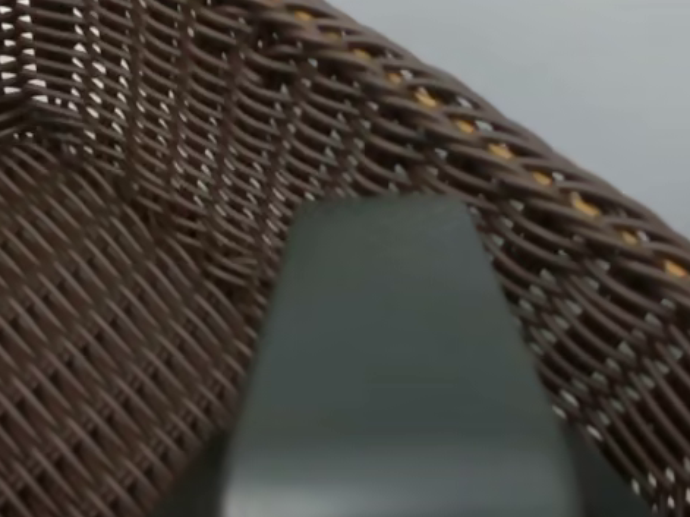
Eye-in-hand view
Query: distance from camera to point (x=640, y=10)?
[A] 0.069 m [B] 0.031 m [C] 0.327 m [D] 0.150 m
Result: [C]
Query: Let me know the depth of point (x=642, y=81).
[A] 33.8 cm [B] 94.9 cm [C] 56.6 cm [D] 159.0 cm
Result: [A]
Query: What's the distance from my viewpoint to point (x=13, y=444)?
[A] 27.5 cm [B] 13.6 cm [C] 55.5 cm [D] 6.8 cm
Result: [A]
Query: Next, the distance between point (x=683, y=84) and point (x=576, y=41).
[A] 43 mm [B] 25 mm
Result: [A]
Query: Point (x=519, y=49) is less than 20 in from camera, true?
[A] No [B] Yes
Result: [B]
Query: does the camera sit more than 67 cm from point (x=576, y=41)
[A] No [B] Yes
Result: [A]
